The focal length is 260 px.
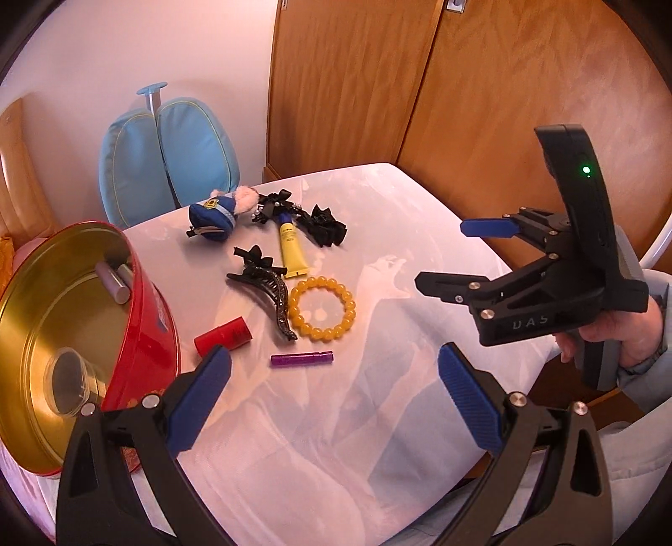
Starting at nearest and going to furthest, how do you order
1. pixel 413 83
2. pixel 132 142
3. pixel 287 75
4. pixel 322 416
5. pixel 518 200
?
pixel 322 416
pixel 518 200
pixel 413 83
pixel 132 142
pixel 287 75

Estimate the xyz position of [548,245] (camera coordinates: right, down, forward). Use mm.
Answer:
(157, -22, 139)

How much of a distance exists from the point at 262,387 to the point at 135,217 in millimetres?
667

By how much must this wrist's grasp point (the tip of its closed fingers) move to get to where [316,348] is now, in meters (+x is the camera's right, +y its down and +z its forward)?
(-0.017, 0.038, 0.119)

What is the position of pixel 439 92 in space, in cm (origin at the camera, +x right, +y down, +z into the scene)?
(20.8, -36.0, 38.0)

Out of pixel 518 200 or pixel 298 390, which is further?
pixel 518 200

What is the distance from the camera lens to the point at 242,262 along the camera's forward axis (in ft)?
0.988

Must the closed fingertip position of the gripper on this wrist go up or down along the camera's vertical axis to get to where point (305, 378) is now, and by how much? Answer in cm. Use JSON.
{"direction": "down", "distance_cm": 6.2}

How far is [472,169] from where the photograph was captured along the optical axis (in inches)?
16.00

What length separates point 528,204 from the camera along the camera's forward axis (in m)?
0.338

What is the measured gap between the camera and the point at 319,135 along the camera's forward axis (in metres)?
0.726

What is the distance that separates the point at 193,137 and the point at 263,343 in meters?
0.654

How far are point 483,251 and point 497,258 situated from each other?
0.032m

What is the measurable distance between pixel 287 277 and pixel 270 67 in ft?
3.338

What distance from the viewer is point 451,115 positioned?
38.8cm

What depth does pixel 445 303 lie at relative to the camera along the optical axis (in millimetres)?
309

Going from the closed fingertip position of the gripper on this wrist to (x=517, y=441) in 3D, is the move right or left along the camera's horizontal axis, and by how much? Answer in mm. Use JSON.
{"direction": "right", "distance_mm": 51}

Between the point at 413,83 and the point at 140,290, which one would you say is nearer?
the point at 140,290

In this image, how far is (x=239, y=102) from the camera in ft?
2.770

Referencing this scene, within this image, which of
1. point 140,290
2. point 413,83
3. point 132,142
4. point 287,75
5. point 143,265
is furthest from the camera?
point 287,75

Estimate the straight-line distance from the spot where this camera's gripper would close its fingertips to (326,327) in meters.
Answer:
0.137

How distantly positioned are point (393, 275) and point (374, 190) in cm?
19.5

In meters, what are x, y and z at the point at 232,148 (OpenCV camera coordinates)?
(-0.302, -0.380, 0.659)

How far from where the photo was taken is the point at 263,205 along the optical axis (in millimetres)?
336

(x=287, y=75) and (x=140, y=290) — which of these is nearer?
(x=140, y=290)

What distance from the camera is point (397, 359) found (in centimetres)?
25.4
